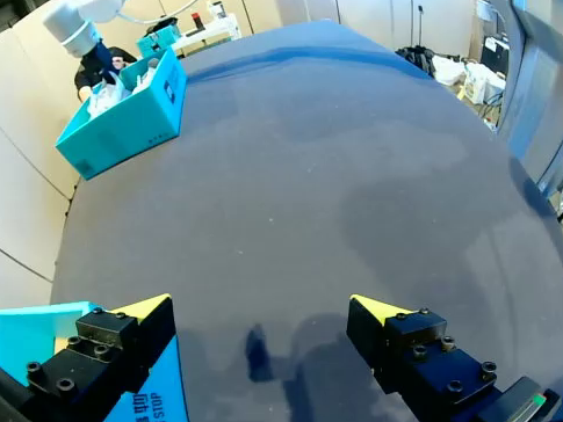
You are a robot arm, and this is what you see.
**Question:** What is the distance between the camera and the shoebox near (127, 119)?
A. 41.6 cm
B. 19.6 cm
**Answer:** A. 41.6 cm

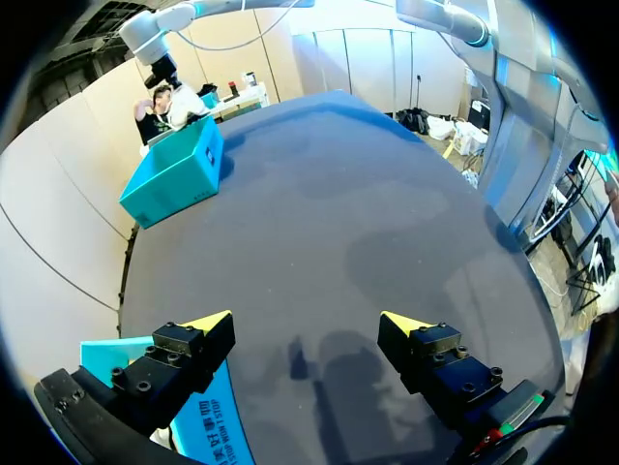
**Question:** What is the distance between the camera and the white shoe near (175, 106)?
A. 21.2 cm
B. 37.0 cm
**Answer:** B. 37.0 cm

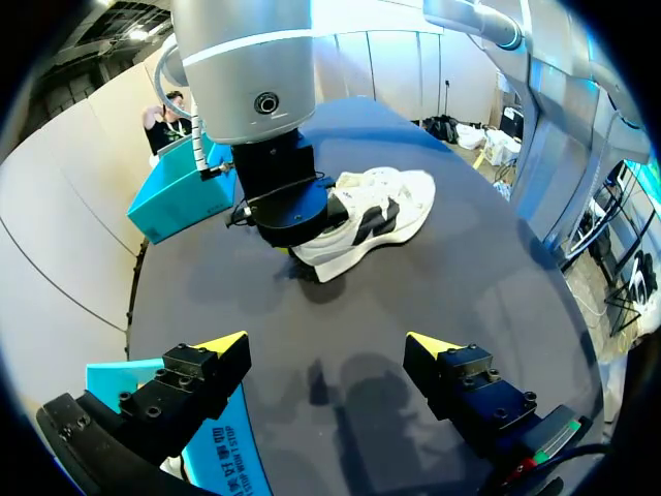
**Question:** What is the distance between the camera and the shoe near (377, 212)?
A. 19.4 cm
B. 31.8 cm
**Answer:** B. 31.8 cm

